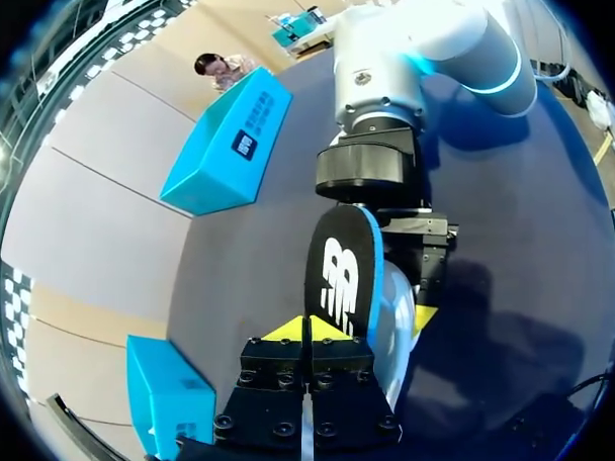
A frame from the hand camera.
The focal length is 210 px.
Q: is the spot at pixel (223,67) nearer to camera compared to the insole located at (340,276)
Reply YES or NO.
A: NO
Q: is the spot at pixel (296,188) nearer to camera compared to the spot at pixel (443,260)
Reply YES or NO.
A: NO
Q: is the spot at pixel (179,257) nearer to camera compared to the spot at pixel (235,142)
Reply YES or NO.
A: NO
